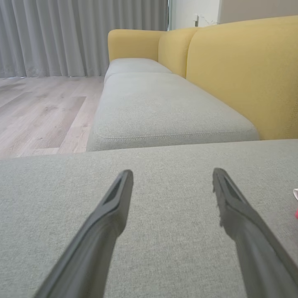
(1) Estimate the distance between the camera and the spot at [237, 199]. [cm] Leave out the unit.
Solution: 7.9
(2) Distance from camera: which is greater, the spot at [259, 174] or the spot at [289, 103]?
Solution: spot at [289, 103]
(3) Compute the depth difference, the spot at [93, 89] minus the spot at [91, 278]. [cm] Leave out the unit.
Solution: 261.2
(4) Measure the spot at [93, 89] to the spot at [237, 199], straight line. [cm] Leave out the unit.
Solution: 280.1
